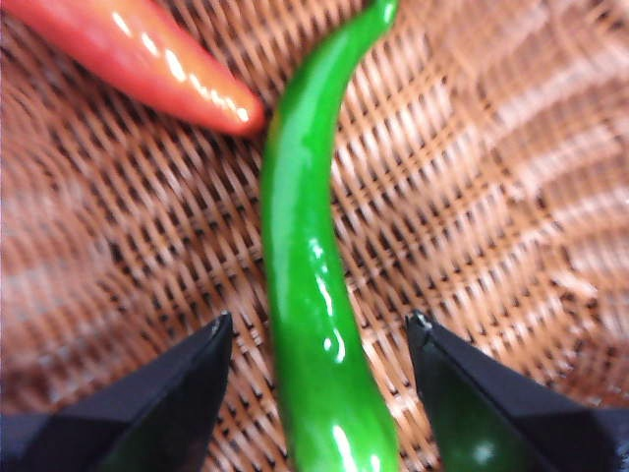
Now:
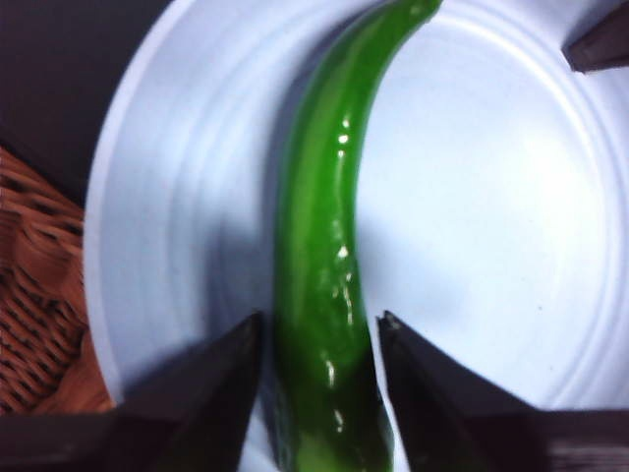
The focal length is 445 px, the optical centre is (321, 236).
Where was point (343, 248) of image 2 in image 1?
moved
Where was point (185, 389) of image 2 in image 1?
on the gripper
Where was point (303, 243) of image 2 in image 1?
moved
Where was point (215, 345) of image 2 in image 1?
on the gripper
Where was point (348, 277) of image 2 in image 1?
moved
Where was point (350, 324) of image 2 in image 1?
moved
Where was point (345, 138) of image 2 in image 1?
moved
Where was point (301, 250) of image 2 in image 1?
moved
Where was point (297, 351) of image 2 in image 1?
moved
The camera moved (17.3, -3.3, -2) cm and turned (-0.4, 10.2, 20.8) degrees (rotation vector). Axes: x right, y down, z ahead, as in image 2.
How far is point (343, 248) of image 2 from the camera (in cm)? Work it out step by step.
Same point in image 1: it moved, so can't triangulate
Depth ≈ 11.8 cm
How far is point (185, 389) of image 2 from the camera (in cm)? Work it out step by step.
Same point in image 1: it moves with the camera, so can't triangulate
Depth ≈ 8.8 cm
